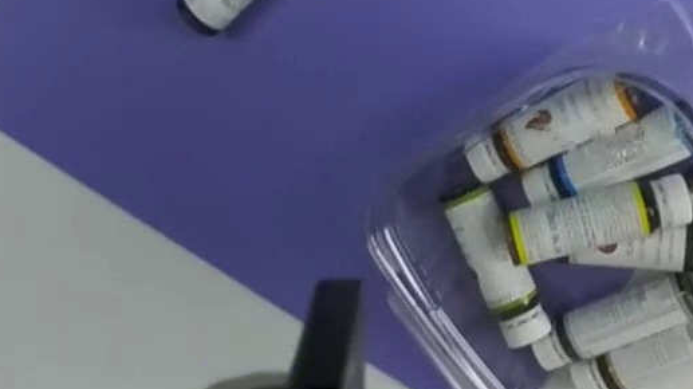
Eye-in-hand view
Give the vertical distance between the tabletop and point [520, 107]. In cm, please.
1.5 cm
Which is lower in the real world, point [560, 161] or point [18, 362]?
Point [18, 362]
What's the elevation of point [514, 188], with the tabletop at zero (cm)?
1.9 cm
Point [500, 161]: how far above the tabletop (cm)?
2.5 cm
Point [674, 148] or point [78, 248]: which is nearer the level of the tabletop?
Point [78, 248]
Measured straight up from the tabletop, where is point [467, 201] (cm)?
2.8 cm
